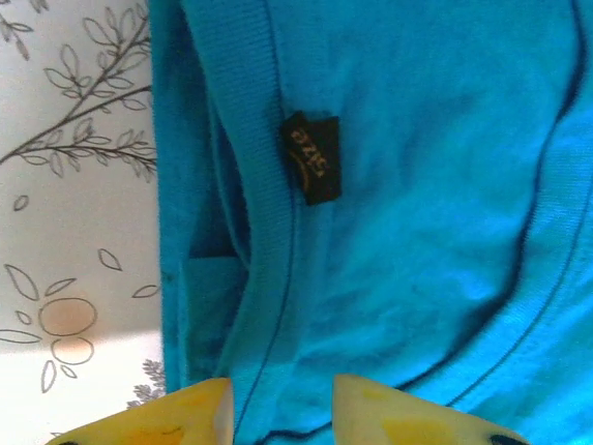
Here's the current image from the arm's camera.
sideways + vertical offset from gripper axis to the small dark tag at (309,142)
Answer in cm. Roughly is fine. It's 1cm right and 5cm up.
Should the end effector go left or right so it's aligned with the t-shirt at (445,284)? Looks like right.
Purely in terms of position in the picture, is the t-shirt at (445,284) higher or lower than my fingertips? The t-shirt at (445,284) is higher in the picture.
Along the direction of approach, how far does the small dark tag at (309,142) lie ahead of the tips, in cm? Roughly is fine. Roughly 2cm ahead of the tips.
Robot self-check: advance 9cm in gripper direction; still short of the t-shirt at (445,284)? no
